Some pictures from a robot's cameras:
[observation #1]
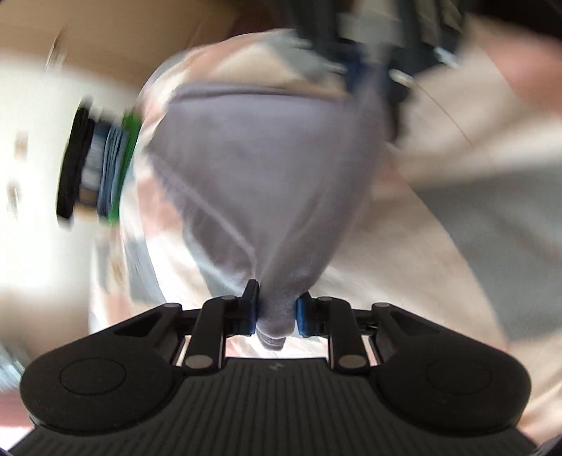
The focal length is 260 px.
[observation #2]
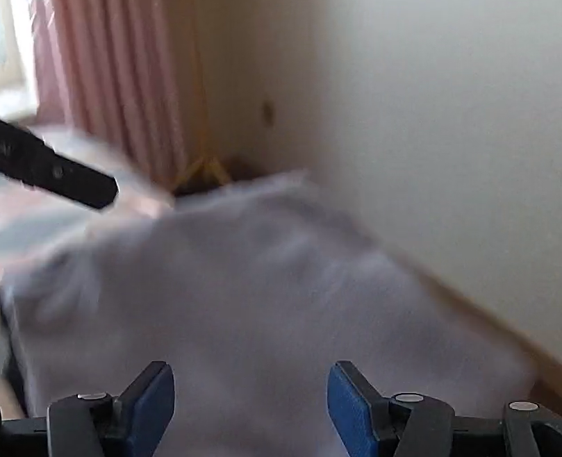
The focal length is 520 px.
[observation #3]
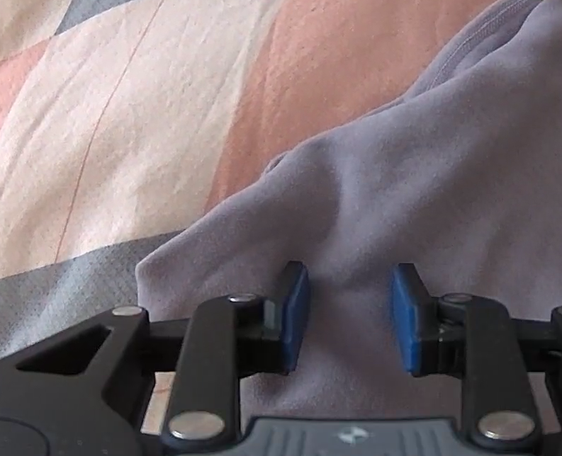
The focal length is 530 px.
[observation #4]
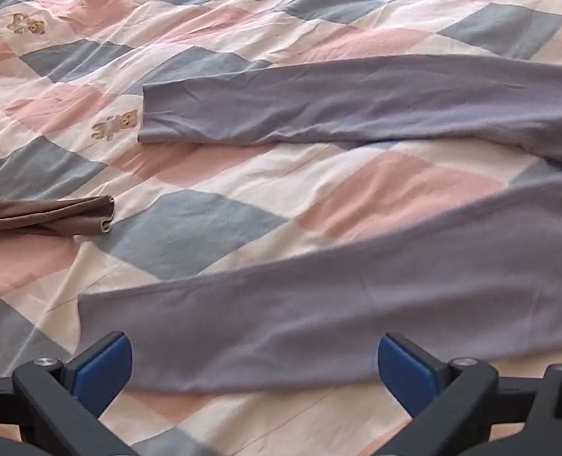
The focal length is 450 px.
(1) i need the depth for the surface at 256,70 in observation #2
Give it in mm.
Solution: Approximately 1730 millimeters.
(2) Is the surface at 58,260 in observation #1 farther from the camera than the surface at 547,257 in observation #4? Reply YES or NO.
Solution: YES.
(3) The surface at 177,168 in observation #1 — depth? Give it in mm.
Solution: Approximately 315 millimeters.
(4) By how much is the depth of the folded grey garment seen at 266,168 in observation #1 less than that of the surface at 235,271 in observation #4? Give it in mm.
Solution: 226 millimeters.
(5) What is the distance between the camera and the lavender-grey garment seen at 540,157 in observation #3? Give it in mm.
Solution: Approximately 171 millimeters.
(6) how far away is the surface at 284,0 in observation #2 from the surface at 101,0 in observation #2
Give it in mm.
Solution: Approximately 640 millimeters.
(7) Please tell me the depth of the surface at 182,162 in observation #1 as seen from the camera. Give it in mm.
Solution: Approximately 309 millimeters.
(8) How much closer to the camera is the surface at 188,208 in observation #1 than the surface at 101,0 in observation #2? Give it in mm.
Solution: 1285 millimeters.
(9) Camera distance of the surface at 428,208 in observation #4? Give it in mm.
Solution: Approximately 450 millimeters.
